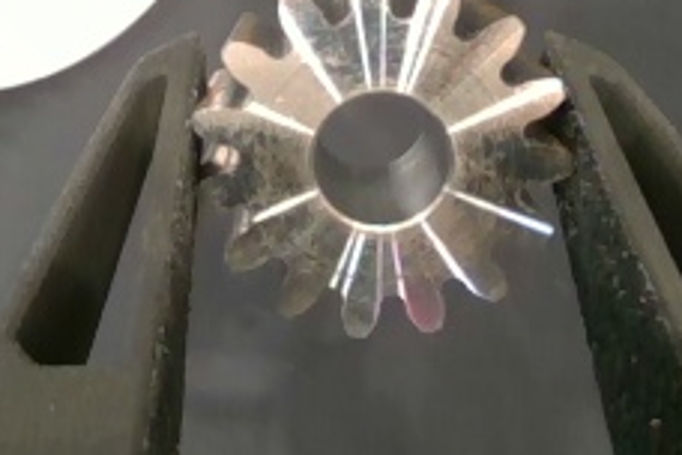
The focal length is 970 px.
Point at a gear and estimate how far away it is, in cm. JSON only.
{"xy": [342, 202], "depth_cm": 10.8}
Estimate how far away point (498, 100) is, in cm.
10.5
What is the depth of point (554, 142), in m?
0.106
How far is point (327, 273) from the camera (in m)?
0.109
